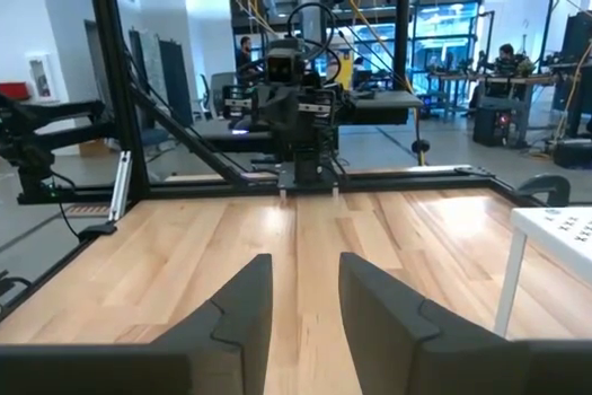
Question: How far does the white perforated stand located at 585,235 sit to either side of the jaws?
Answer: 190 mm to the right

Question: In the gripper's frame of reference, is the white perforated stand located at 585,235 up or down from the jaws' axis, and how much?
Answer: 44 mm down

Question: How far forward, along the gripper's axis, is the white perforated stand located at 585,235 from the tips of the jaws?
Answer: roughly 116 mm

